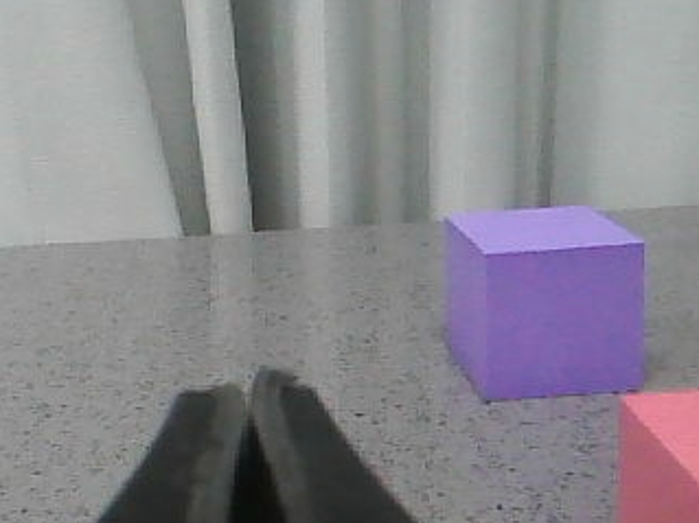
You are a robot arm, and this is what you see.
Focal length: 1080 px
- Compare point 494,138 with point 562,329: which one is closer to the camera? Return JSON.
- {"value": "point 562,329"}
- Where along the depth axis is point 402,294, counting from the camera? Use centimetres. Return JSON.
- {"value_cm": 55.4}
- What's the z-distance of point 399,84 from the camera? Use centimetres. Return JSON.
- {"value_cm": 69.0}
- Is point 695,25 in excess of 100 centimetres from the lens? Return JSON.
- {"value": false}
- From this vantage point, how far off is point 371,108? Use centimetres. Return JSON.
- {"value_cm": 69.0}
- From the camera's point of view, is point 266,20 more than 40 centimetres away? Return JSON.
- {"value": true}
